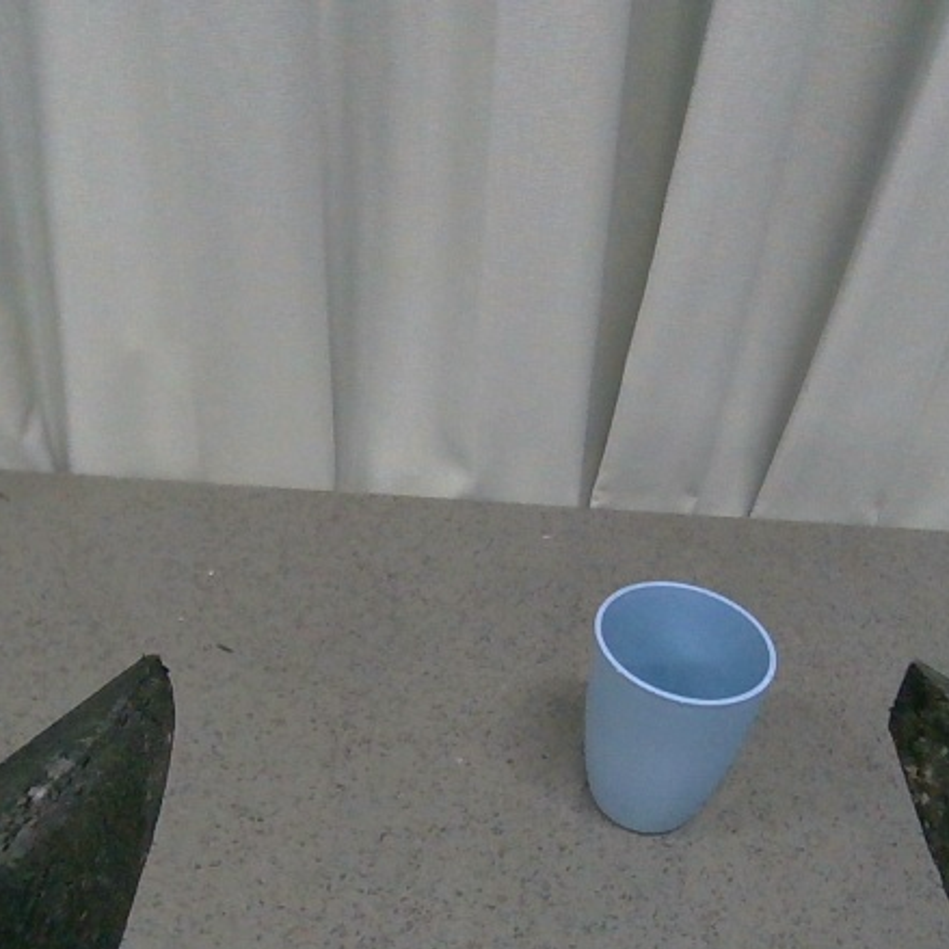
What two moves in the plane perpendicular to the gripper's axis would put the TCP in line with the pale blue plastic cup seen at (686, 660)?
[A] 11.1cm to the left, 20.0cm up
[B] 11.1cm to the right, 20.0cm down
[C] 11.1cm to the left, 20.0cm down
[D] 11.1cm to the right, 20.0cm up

[B] 11.1cm to the right, 20.0cm down

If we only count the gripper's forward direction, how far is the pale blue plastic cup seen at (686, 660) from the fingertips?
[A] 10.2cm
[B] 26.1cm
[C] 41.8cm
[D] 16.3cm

[B] 26.1cm

